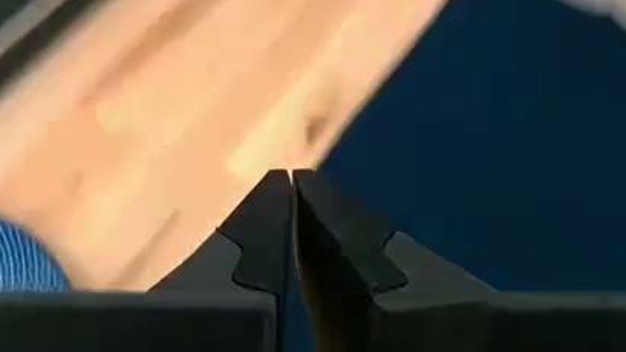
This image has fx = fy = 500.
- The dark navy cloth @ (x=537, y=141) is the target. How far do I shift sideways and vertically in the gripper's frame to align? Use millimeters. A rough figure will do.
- 206 millimetres right, 94 millimetres down
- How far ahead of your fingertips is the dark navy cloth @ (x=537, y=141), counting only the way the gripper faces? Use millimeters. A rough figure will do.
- approximately 241 millimetres
